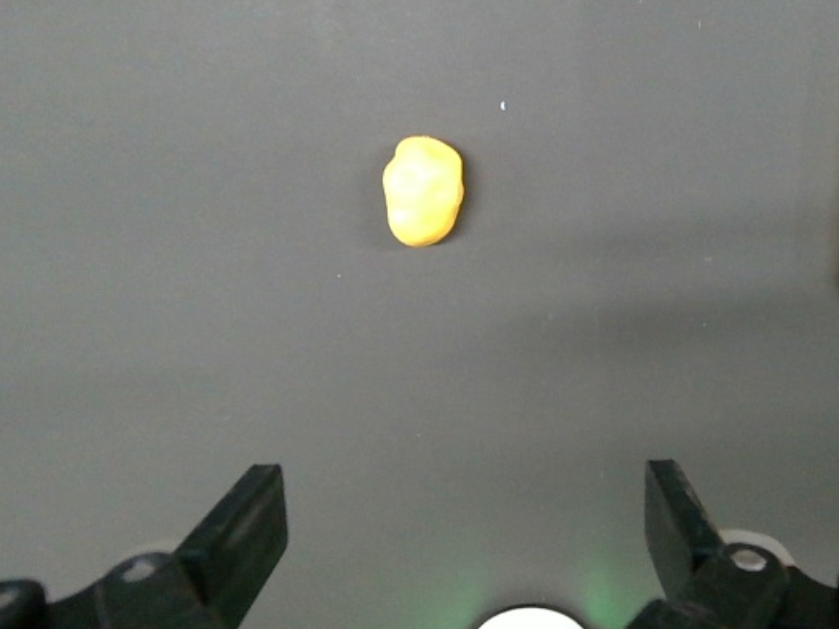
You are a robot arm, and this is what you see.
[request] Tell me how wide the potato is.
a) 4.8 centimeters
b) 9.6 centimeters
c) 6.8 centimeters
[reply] c) 6.8 centimeters
